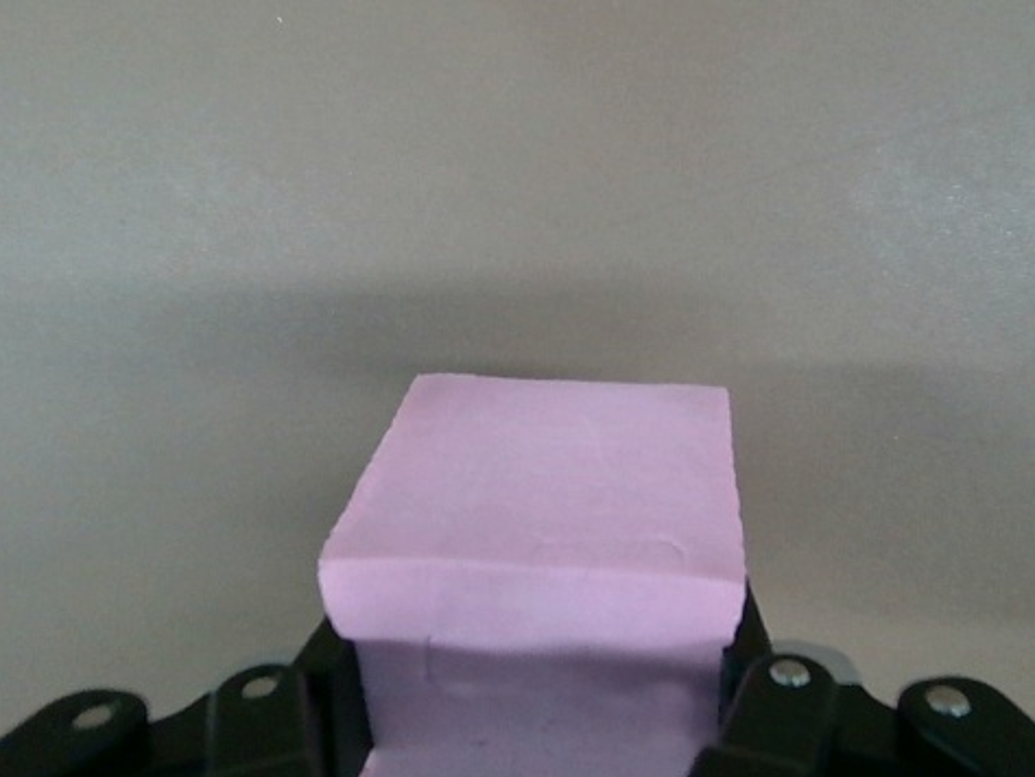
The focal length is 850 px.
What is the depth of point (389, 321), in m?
0.289
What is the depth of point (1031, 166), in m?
0.260
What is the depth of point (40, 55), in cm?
30.4
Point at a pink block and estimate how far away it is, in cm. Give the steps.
Location: (531, 557)
Edge pixels: (322, 589), (743, 589)
Size in the image = 743 - 322 = 421 px
Actual size ~ 5.9 cm
Depth = focal length * actual size / size in the image = 850 * 5.9 / 421 = 11.9 cm
